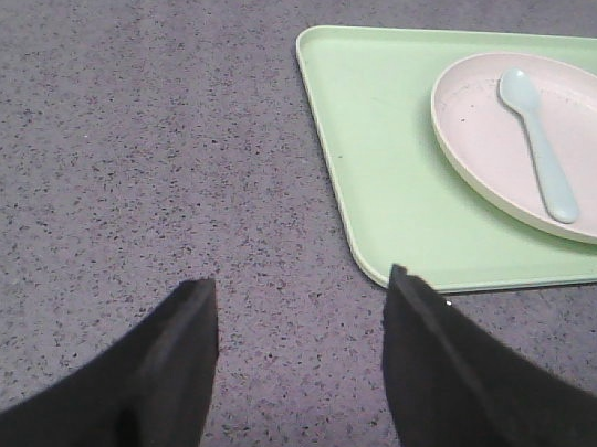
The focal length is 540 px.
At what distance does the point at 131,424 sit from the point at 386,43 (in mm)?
463

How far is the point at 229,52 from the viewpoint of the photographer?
1.452 ft

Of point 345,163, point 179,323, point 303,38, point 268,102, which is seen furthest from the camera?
point 303,38

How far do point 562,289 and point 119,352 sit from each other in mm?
325

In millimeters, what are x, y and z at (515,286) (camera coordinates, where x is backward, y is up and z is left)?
(-331, -38, -131)

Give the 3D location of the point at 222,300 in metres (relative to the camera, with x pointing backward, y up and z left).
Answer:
(-0.303, -0.042, 0.042)

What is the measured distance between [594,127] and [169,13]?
0.37 meters

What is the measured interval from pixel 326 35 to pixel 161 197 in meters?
0.23

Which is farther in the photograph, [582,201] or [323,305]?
[582,201]

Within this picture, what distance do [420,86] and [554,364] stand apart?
243mm

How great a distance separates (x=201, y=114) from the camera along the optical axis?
391 millimetres

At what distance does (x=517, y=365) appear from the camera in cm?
8.2

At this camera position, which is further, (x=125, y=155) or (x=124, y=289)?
(x=125, y=155)

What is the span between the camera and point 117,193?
335 millimetres

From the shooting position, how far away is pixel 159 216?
0.33 m

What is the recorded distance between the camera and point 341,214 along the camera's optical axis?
0.34 meters

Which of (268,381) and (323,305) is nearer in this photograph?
(268,381)

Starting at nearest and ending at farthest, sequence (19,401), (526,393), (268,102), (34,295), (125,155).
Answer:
(526,393)
(19,401)
(34,295)
(125,155)
(268,102)

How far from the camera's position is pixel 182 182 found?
1.144 feet

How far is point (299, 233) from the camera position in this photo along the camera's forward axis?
0.34 meters

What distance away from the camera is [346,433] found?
0.27 metres

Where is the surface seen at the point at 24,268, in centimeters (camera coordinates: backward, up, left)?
(-29.5, -2.4, 14.6)

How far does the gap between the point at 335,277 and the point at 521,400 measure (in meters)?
0.25
